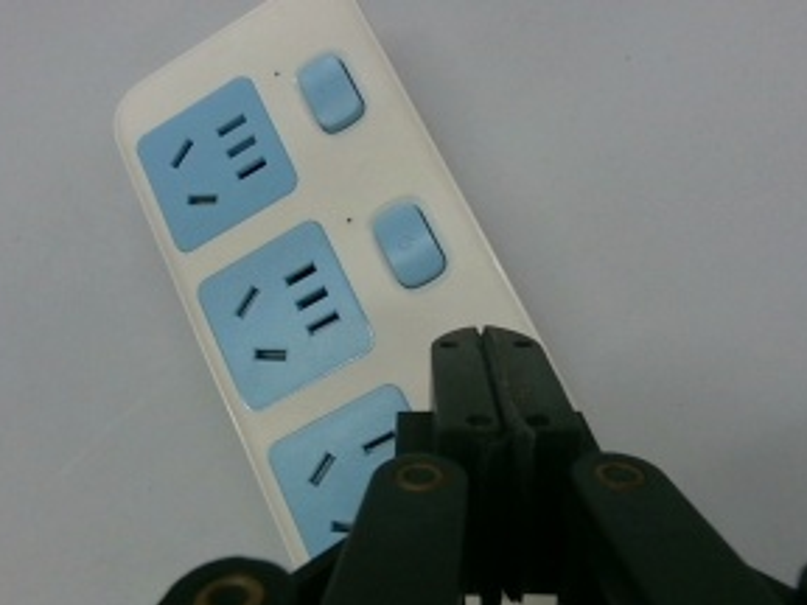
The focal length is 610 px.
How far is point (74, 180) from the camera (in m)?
0.190
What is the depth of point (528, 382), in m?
0.089
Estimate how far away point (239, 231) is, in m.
0.143
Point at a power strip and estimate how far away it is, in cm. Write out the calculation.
Position in the image: (301, 253)
Edges: (194, 327), (462, 193)
Size in pixels = √((462 − 194)² + (327 − 193)²) = 300 px
Physical size ≈ 7.0 cm
Distance = focal length × physical size ÷ size in pixels = 610 × 7.0 ÷ 300 = 14.2 cm
